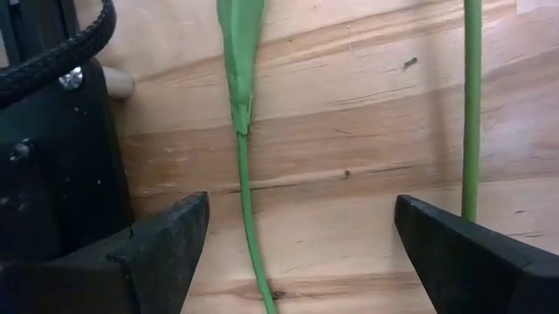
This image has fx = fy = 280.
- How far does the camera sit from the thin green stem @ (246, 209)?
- 120 millimetres
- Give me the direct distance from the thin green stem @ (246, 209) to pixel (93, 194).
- 60 millimetres
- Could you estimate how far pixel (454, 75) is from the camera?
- 99 millimetres
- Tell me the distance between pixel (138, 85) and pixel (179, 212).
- 73 millimetres
